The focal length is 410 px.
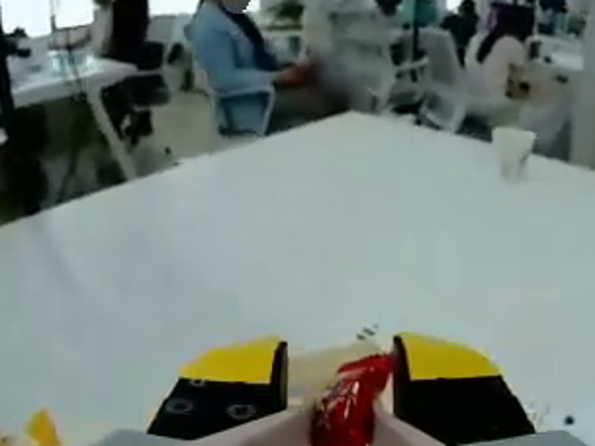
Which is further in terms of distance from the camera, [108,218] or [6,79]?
[6,79]

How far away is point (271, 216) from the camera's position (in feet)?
1.860

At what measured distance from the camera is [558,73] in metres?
1.909

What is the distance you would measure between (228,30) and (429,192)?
1.426 meters

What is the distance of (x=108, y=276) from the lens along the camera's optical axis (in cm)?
44.5

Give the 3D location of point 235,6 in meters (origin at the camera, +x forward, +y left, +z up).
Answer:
(1.715, 0.307, 0.983)

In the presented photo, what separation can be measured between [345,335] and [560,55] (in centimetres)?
283.5

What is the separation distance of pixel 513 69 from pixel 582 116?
459 millimetres

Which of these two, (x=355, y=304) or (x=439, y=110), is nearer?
(x=355, y=304)

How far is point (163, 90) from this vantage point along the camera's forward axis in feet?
7.446

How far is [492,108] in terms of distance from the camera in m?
1.866

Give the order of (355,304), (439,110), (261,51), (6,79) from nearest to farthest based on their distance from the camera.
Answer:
(355,304) < (6,79) < (261,51) < (439,110)

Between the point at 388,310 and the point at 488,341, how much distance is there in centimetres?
10.2

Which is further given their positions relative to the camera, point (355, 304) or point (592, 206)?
point (592, 206)

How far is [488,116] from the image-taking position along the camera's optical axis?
1898mm

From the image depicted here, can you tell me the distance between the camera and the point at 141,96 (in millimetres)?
2212

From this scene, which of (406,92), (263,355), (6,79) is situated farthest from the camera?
(406,92)

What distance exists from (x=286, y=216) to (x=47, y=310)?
33.2cm

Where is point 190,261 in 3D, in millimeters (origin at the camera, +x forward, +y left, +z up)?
(476, 125, -47)

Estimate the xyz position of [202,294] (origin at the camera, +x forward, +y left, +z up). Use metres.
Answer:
(0.425, 0.100, -0.077)

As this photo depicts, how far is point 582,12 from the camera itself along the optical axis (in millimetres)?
1487

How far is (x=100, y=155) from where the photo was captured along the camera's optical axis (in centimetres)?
243.2

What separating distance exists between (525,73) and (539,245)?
197.8 centimetres
